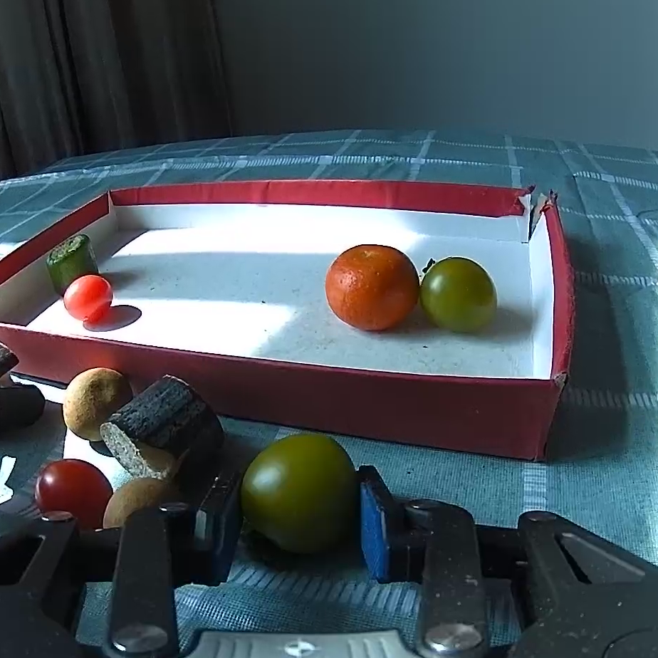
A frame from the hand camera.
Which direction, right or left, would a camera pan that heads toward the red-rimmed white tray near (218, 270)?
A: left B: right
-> A: left
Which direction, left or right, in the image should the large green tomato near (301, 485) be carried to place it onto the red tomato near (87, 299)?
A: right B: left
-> B: left
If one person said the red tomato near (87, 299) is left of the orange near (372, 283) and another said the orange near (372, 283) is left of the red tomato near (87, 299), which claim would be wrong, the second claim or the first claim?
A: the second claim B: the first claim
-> A: the second claim
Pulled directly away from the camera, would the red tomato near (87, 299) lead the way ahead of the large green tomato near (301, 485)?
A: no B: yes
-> B: yes
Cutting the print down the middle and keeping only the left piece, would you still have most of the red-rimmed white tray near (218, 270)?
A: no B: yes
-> B: yes
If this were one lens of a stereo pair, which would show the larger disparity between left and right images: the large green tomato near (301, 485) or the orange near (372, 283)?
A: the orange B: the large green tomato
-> B: the large green tomato
